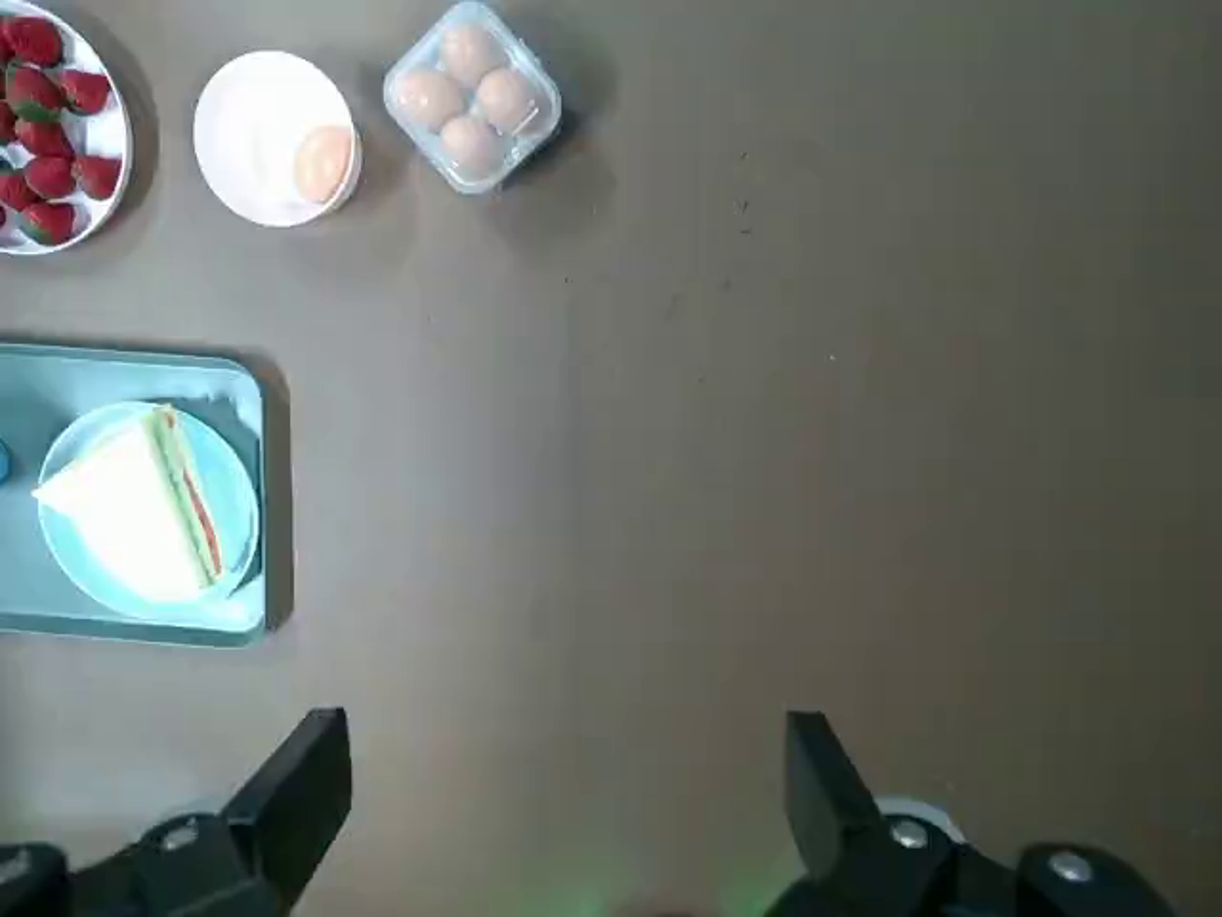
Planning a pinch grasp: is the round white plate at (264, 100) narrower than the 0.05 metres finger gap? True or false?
False.

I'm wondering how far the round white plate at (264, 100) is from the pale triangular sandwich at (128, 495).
0.317 metres.

